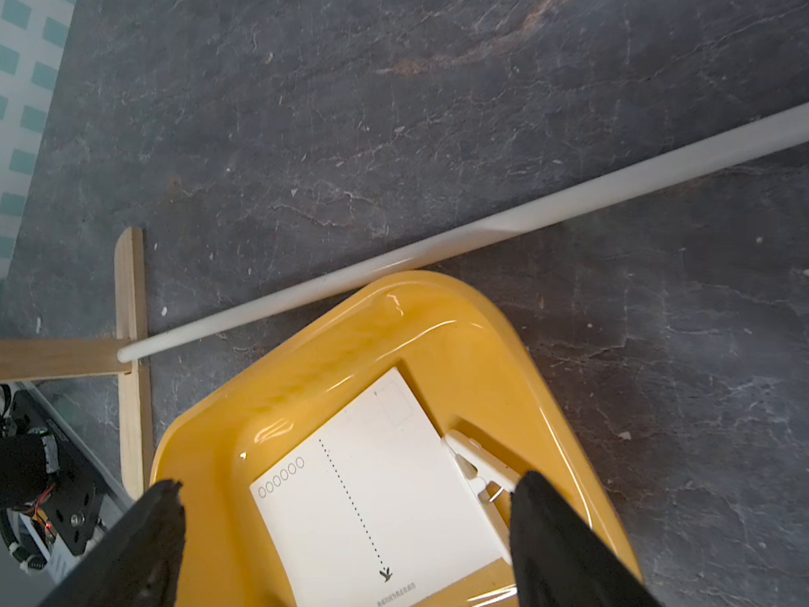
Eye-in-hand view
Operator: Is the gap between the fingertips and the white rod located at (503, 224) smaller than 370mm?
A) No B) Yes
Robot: B)
